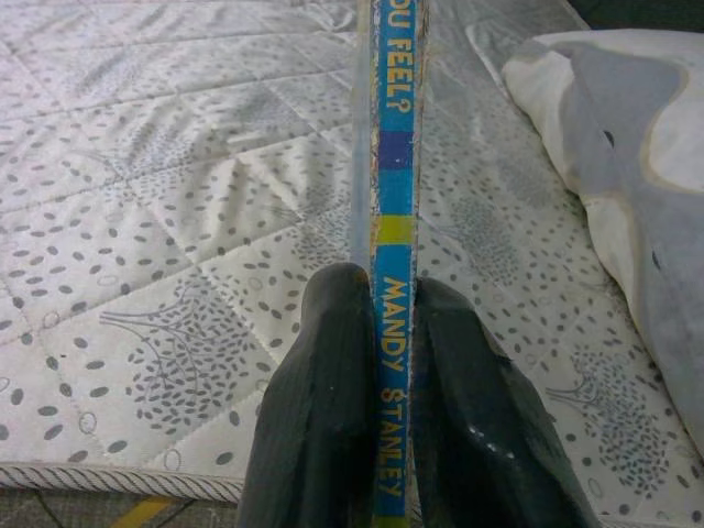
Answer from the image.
Seen from the camera, the spot at pixel (512, 106) lies at a depth of 642 mm.
The z-distance from the camera to the spot at pixel (252, 103) is 465 mm.
Of the two, the spot at pixel (524, 153) and the spot at pixel (63, 275), the one nearest the camera is the spot at pixel (63, 275).
The depth of the spot at pixel (33, 440) is 221 mm.
Comparing the spot at pixel (255, 147) and the spot at pixel (53, 461), the more distant object is the spot at pixel (255, 147).
